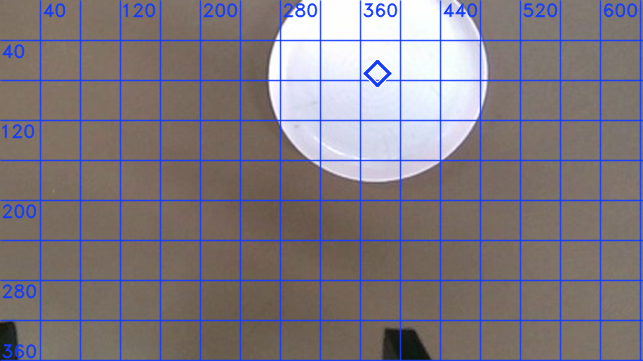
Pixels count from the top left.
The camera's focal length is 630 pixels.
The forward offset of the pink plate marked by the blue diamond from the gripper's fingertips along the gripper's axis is 392 millimeters.
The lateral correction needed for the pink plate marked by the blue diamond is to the right.
